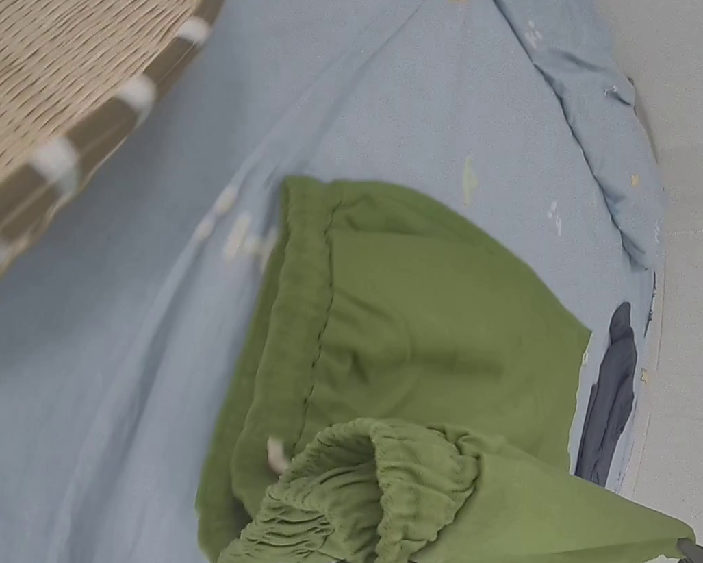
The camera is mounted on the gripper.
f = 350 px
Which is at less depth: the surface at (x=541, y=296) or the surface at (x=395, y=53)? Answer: The surface at (x=395, y=53).
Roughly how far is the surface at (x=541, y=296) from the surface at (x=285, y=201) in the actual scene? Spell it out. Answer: Three hundred twenty millimetres.
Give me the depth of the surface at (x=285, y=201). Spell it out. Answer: Two hundred three millimetres.
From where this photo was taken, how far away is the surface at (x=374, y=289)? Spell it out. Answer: Two hundred twelve millimetres.
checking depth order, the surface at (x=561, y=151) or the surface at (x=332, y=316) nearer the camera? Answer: The surface at (x=332, y=316).
